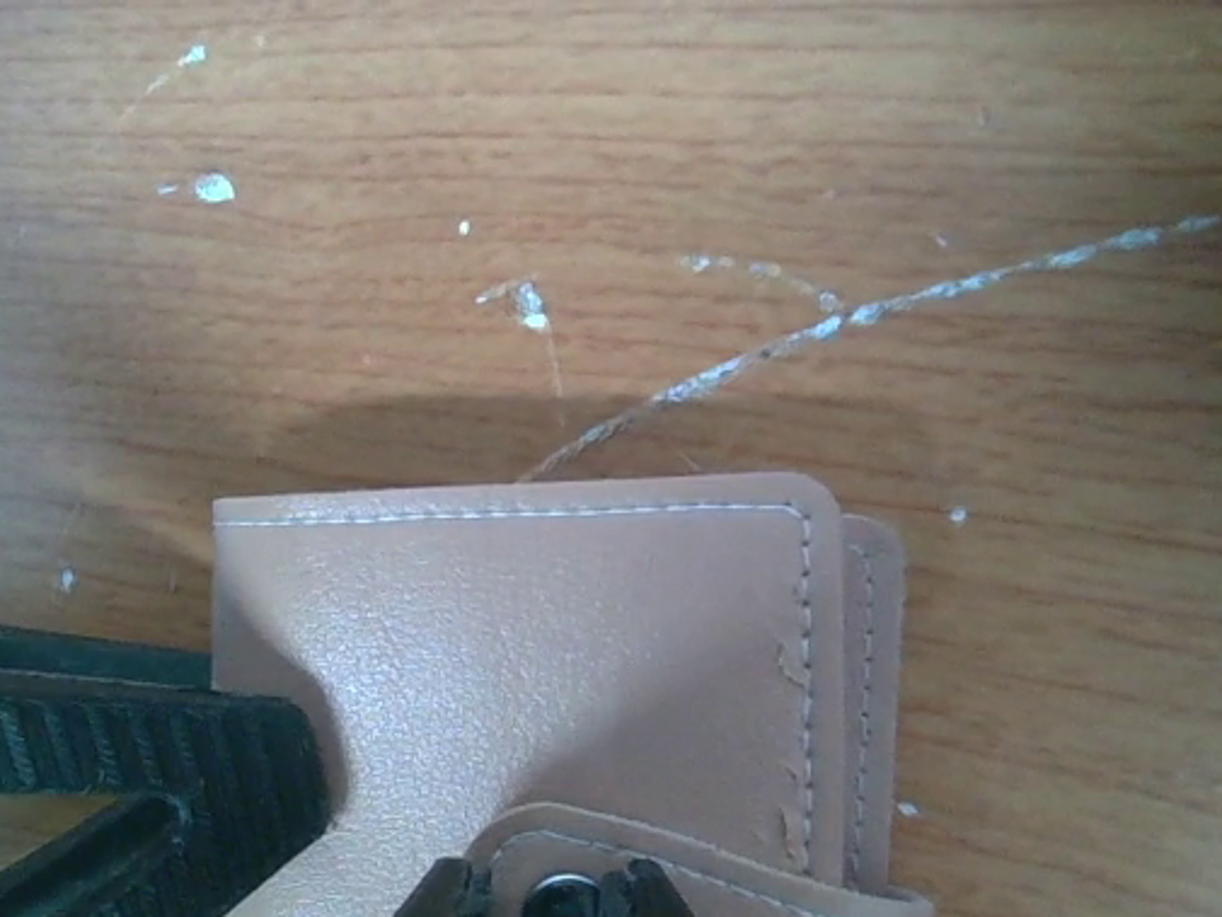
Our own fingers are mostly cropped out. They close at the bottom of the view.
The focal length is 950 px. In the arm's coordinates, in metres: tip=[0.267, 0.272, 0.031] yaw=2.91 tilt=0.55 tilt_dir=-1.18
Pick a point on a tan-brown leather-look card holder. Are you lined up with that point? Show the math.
Tan-brown leather-look card holder: at (552, 678)
Spot straight below the gripper: (553, 898)
Offset right in the picture ~ 0.000 m
Offset up in the picture ~ 0.022 m
Picture right, in the arm's axes = (cos(yaw), sin(yaw)) = (cos(2.91), sin(2.91)) = (-0.973, 0.230)
Picture up, in the arm's axes = (-sin(yaw), cos(yaw)) = (-0.230, -0.973)
Move = offset right * picture right + offset up * picture up = 0.000 * (-0.973, 0.230) + 0.022 * (-0.230, -0.973) = (-0.005, -0.021) m
New position = tip + move = (0.267, 0.272) + (-0.005, -0.021) = (0.262, 0.251) m
Length of the move = sqrt((-0.005)**2 + (-0.021)**2) = 0.022 m
Lined up (within 0.02 m)? 0.022 >= 0.02, so no
